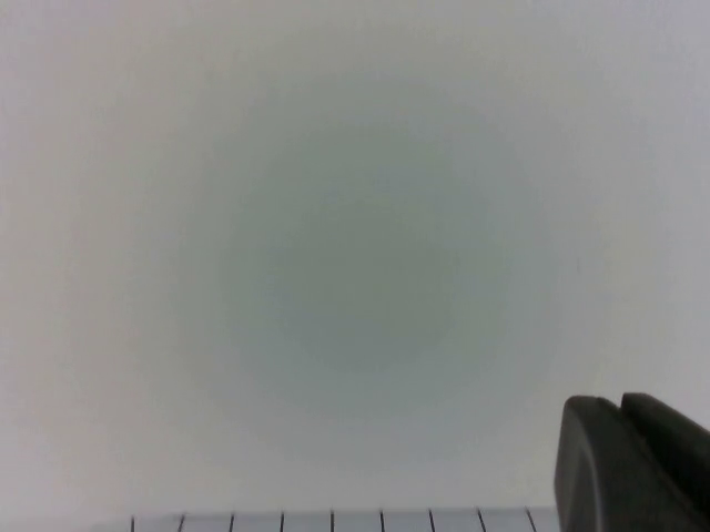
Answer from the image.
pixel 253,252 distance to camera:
57.8 centimetres
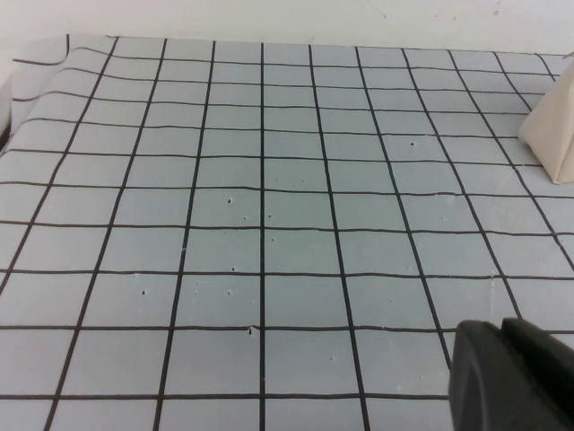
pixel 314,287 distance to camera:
31.8 centimetres
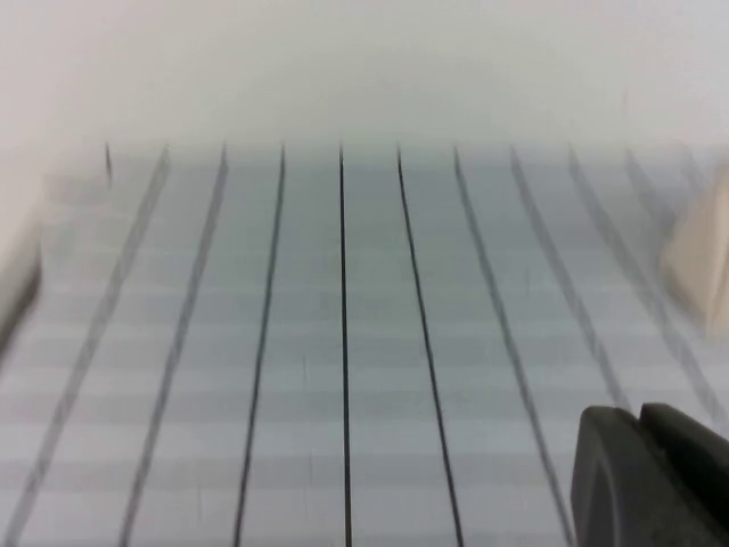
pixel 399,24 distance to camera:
54.3 centimetres
